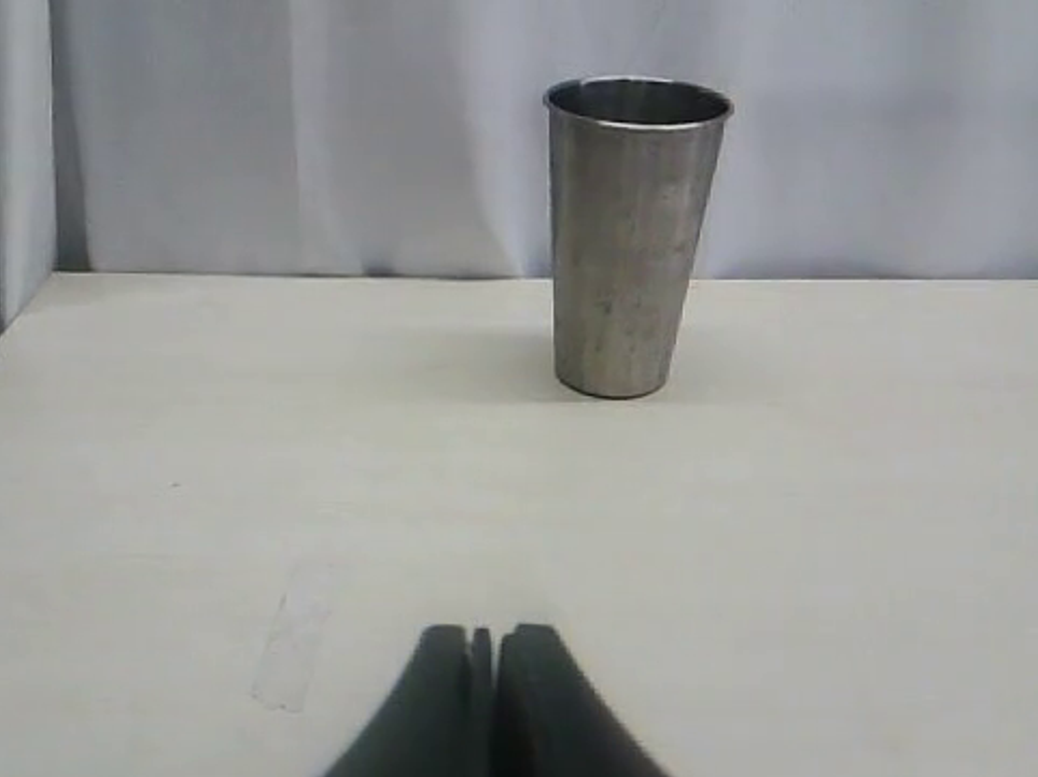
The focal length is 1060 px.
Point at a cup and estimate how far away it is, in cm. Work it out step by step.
Position in the image: (634, 235)
Edges: (638, 78), (638, 397)
Span in pixels = 397 − 78 = 319 px
True span ≈ 15.9 cm
Distance = focal length × true span ÷ span in pixels = 1060 × 15.9 ÷ 319 = 52.8 cm
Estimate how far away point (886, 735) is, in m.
0.357
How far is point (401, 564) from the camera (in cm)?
42.9
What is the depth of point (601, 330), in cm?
52.8
